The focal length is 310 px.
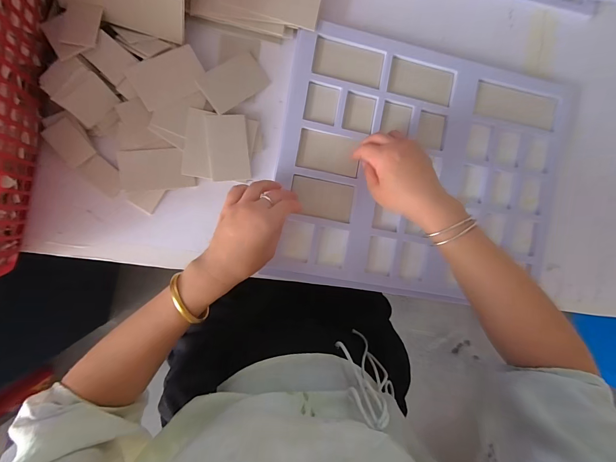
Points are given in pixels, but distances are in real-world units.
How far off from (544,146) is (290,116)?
398 mm

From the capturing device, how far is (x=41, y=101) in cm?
39.0

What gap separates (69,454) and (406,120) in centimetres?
52.1

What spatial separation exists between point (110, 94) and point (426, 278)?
48.5 cm

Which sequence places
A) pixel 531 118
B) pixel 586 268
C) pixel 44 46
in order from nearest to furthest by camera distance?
pixel 44 46, pixel 531 118, pixel 586 268

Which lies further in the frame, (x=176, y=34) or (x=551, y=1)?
(x=551, y=1)

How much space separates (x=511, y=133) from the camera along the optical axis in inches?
18.97

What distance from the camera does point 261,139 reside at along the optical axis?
17.46 inches

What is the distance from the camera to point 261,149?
44.5cm

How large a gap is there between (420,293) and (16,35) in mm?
571

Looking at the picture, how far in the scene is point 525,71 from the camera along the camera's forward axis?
0.495m

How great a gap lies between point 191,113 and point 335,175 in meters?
0.207

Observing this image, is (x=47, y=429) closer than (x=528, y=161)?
Yes

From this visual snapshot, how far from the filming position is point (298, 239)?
440 mm

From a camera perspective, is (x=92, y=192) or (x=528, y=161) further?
(x=528, y=161)

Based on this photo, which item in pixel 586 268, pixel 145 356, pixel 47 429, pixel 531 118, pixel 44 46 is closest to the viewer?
pixel 47 429

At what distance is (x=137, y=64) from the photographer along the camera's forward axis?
1.263ft

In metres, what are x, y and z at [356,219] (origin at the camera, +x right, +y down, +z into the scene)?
(0.069, -0.017, 0.445)

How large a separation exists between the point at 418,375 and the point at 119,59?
57.90 inches

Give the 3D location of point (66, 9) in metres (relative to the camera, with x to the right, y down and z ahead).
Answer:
(-0.286, -0.262, 0.372)

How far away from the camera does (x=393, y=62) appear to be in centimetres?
45.7

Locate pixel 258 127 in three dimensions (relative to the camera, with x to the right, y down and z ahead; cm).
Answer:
(-7.0, -14.5, 44.1)

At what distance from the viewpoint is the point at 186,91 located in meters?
0.407
